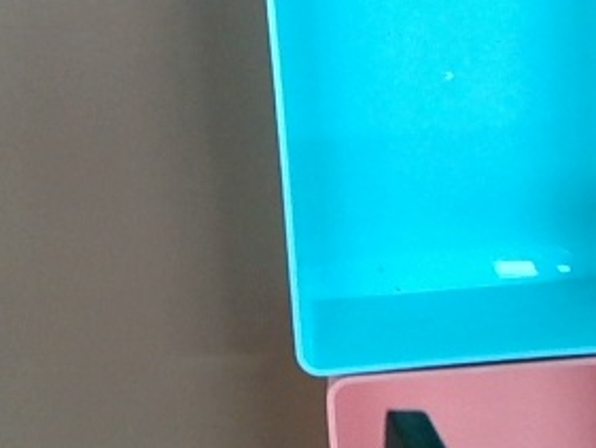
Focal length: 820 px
<question>Say the depth of the spot at pixel [30, 85]. In cm, please. Leave out the unit.</question>
<answer>54.0</answer>
<question>How far would I have to move to get from the spot at pixel [187, 262] to the spot at pixel [331, 291] in a straight line? In cm, please. Leave out the unit.</question>
<answer>10.4</answer>
<question>Could you estimate how far the spot at pixel [467, 207] is from the camera? In cm, please. Leave out the unit.</question>
<answer>58.4</answer>
